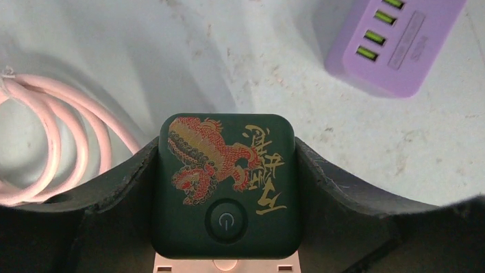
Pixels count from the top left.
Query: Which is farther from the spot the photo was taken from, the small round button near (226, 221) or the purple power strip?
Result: the purple power strip
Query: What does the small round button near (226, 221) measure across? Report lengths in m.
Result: 0.013 m
